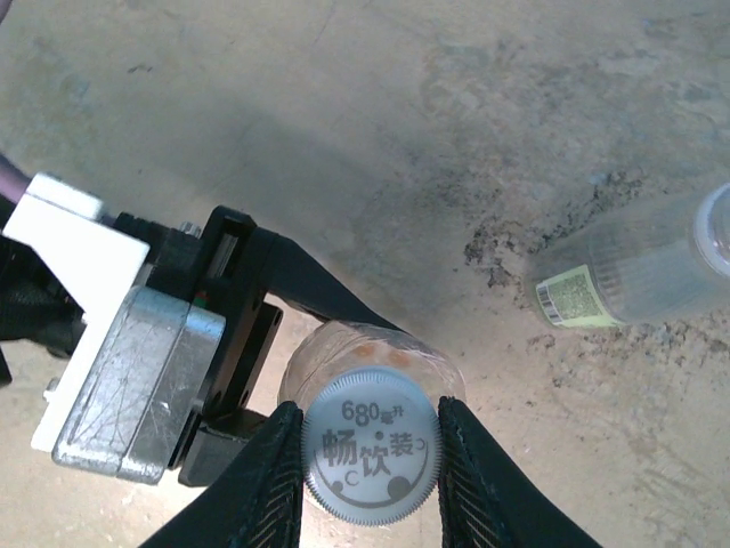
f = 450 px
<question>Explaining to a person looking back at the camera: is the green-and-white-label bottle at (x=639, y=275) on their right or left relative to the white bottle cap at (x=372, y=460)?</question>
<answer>Left.</answer>
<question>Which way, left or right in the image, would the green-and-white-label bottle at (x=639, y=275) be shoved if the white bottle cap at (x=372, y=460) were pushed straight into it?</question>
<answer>Right.</answer>
